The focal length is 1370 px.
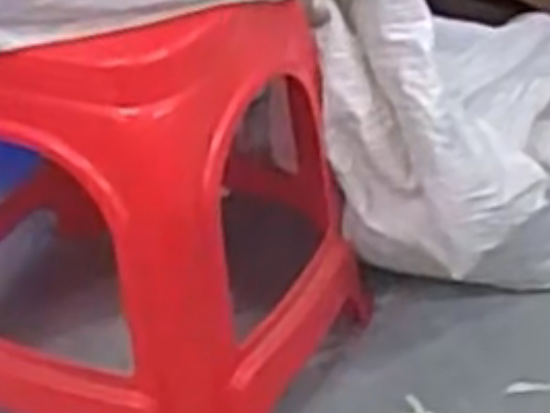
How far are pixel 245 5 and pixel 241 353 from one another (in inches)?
12.09

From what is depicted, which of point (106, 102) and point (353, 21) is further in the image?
point (353, 21)

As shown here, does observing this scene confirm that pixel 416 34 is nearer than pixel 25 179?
Yes

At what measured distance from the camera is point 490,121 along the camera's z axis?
4.381 feet

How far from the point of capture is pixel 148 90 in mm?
1079

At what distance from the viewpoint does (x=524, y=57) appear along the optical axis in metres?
1.391

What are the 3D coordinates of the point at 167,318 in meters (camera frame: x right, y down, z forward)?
(-0.092, 0.096, 1.175)

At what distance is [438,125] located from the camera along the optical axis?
4.120 ft

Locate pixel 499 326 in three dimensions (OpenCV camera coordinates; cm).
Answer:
(24.4, 13.1, 148.2)

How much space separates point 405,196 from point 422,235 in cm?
4.4

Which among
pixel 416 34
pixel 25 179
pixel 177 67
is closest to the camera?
pixel 177 67

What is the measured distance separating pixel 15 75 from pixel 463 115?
46.0cm

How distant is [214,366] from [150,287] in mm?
91

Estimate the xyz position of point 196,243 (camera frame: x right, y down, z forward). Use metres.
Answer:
(-0.065, 0.031, 1.136)

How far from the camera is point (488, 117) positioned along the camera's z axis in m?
1.350

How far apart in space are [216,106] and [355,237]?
0.331m

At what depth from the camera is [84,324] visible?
4.921 feet

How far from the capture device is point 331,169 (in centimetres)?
136.3

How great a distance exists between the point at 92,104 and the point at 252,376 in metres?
0.293

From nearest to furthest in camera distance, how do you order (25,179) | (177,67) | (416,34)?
(177,67), (416,34), (25,179)

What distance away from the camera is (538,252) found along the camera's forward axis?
1.461 meters

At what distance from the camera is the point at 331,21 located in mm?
1273
